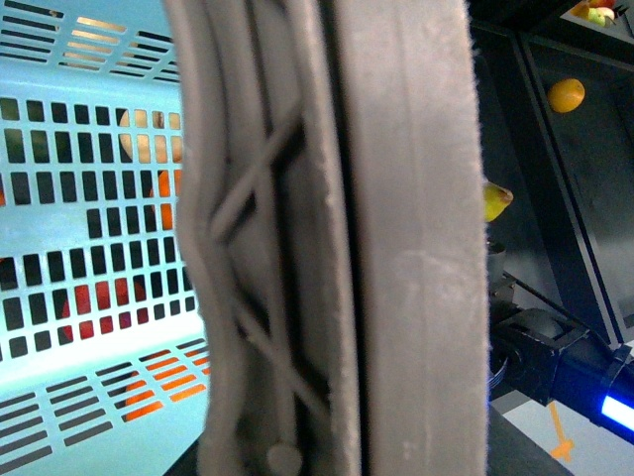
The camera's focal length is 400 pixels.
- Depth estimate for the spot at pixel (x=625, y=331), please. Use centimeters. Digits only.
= 77.7
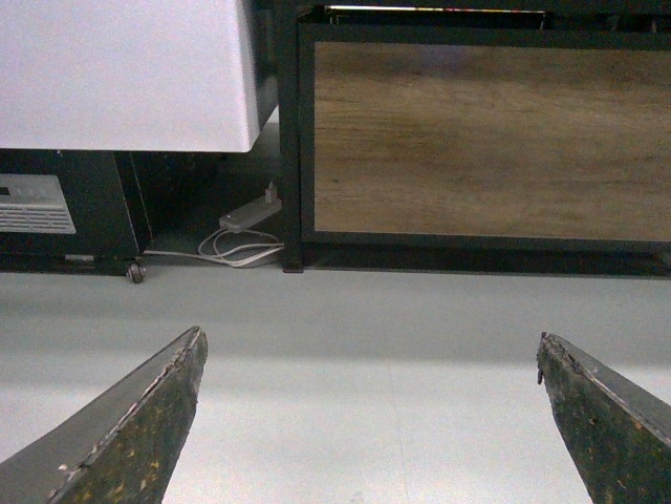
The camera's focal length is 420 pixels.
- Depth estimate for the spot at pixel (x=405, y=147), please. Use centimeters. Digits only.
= 85.7
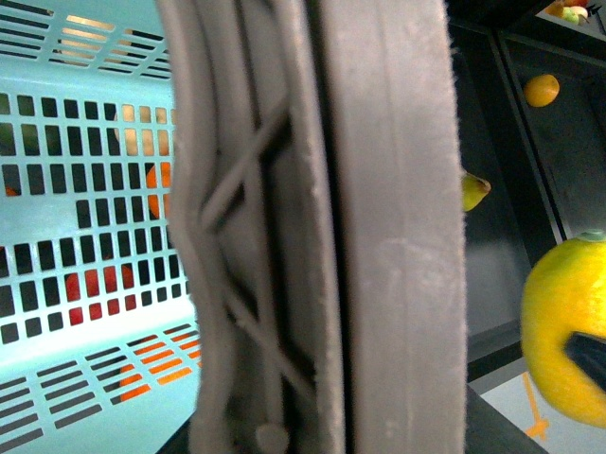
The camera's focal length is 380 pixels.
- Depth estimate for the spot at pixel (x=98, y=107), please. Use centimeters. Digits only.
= 27.1
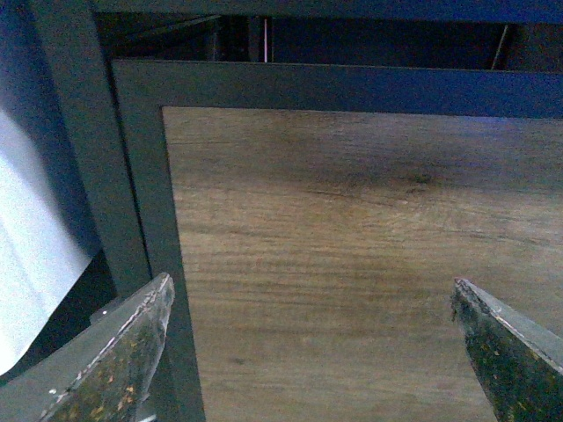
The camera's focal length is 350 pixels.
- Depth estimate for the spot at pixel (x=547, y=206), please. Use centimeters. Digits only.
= 25.2
